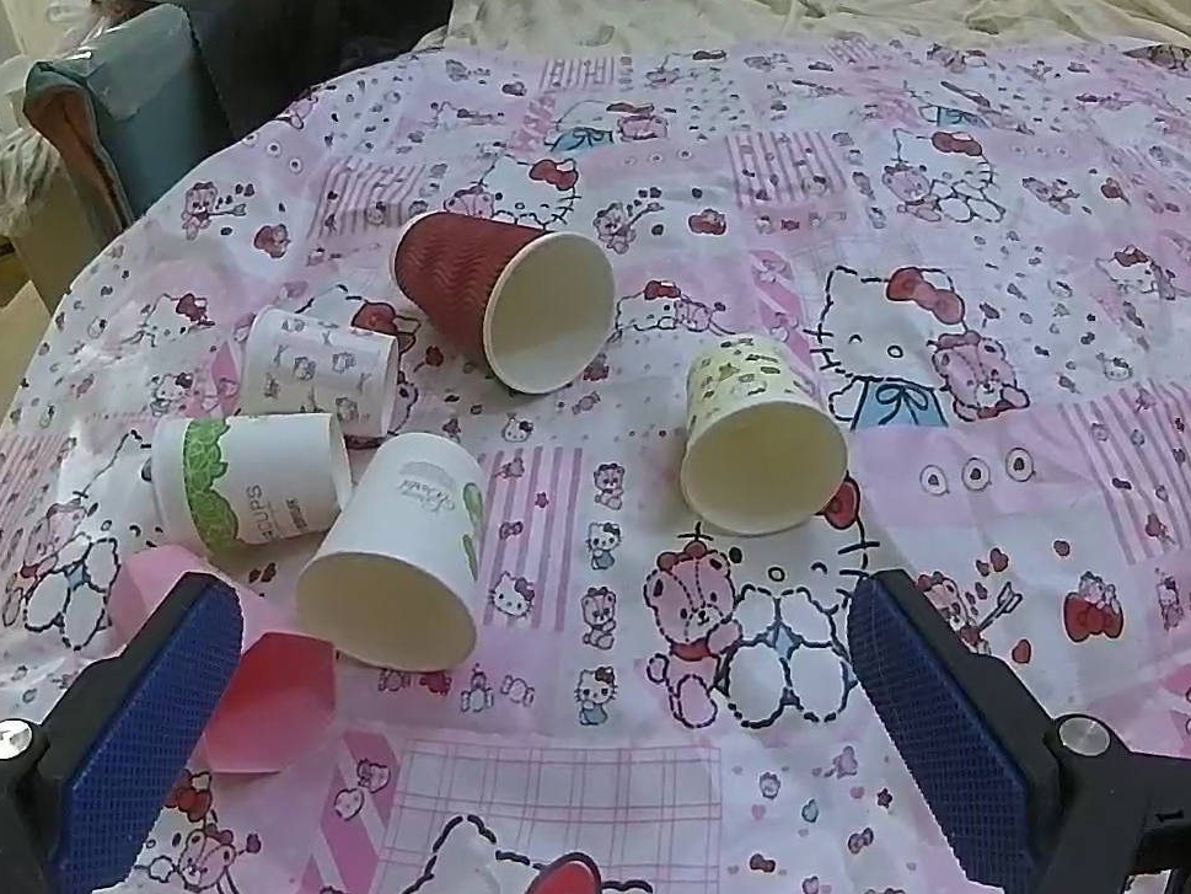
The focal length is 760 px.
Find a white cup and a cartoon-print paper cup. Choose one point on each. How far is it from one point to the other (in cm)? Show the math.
White cup: pixel (269, 477), depth ≈ 31.1 cm
Cartoon-print paper cup: pixel (761, 449), depth ≈ 29.8 cm
Difference in the image plane ≈ 20.7 cm
Depth difference = 31.1 − 29.8 = 1.3 cm
Straight-line distance = √(difference in the image plane² + depth difference²) = √(20.7² + 1.3²) = 20.7 cm
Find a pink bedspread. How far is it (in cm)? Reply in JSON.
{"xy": [1178, 443], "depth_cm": 27.3}
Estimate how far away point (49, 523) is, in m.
0.35
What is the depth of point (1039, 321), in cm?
36.6
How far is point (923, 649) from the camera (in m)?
0.09
